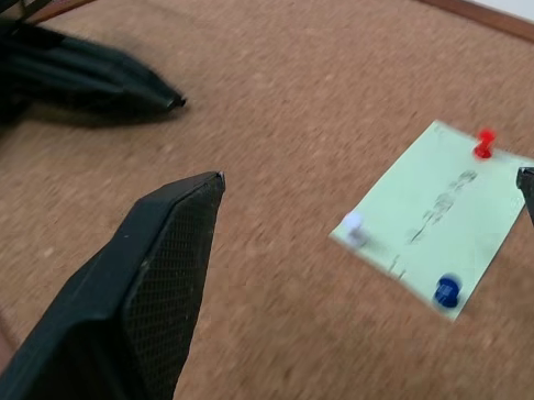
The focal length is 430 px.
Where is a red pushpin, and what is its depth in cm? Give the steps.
Position in the image: (484, 142)
Edges: (482, 158), (486, 128)
Size in the image = sqrt((486 - 482)^2 + (158 - 128)^2) = 30 px
Actual size: about 1.3 cm
Distance from the camera = focal length * actual size / size in the image = 430 * 1.3 / 30 = 18.6 cm
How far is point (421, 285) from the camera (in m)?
0.142
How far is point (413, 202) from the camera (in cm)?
16.5
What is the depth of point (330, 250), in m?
0.153
